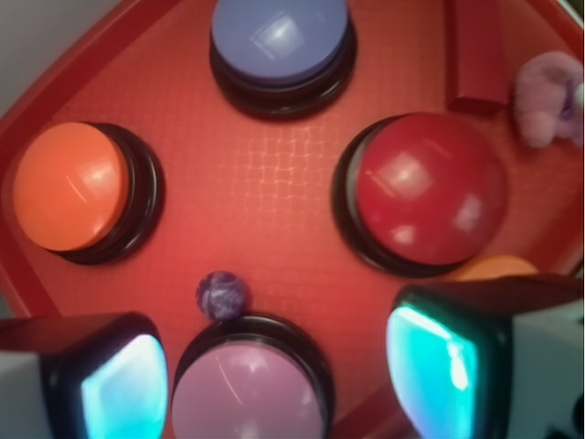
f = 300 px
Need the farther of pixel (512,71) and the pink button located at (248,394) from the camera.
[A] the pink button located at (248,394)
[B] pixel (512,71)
[B]
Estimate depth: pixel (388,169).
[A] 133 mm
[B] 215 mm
[A]
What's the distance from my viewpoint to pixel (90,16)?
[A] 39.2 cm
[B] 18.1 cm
[B]
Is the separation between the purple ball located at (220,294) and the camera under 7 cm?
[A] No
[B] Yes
[A]
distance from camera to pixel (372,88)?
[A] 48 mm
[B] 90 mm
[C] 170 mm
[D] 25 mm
[C]
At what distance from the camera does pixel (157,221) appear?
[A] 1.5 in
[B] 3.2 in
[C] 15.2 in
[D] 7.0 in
[D]
